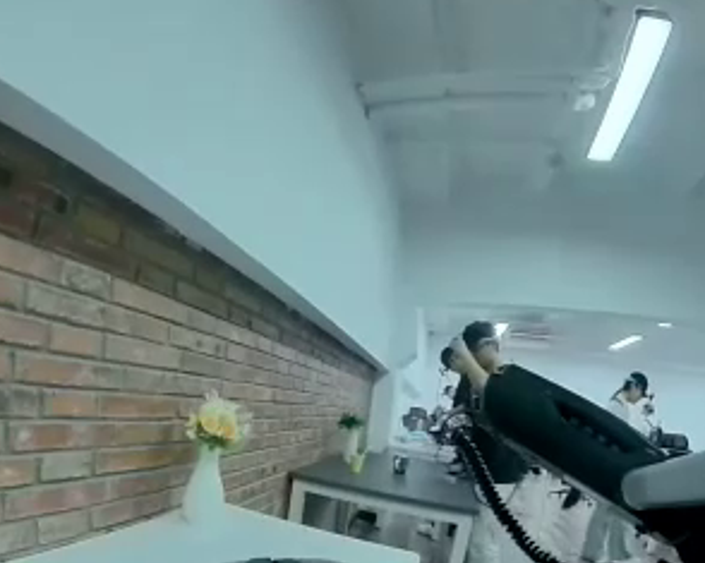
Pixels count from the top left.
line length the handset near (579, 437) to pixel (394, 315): 307 cm.
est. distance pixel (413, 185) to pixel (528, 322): 262 cm.
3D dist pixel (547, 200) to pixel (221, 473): 371 cm.
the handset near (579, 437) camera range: 23 cm.
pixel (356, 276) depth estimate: 191 cm.
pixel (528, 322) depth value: 487 cm.
